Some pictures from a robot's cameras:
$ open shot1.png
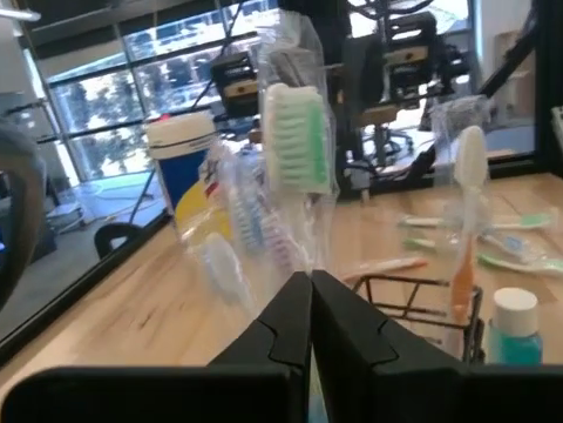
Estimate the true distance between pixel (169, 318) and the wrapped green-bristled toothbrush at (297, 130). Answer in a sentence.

The distance separating pixel (169, 318) and the wrapped green-bristled toothbrush at (297, 130) is roughly 38.9 cm.

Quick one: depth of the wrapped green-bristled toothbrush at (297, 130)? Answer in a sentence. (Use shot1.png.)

The camera sees the wrapped green-bristled toothbrush at (297, 130) at a depth of 11.9 cm.

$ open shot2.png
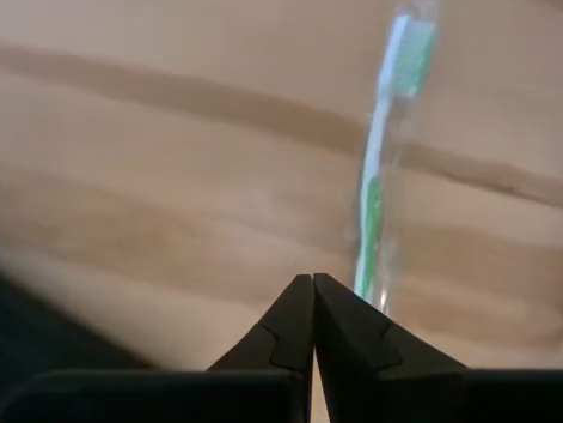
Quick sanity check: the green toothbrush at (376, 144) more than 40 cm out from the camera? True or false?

false

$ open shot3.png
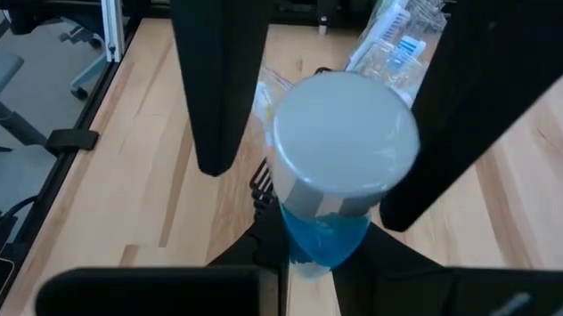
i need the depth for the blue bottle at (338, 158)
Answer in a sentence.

The distance from the camera to the blue bottle at (338, 158) comes out to 4.2 cm.

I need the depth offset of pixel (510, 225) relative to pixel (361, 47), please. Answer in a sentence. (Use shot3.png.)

Along the optical axis, pixel (510, 225) is offset behind pixel (361, 47) by 9.5 cm.

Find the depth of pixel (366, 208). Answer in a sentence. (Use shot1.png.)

The estimated depth of pixel (366, 208) from the camera is 65.7 cm.

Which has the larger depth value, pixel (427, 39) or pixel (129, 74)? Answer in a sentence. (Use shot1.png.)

Ranking pixel (427, 39) and pixel (129, 74) by depth, the farther comes out as pixel (129, 74).

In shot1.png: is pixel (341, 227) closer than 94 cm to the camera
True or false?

true

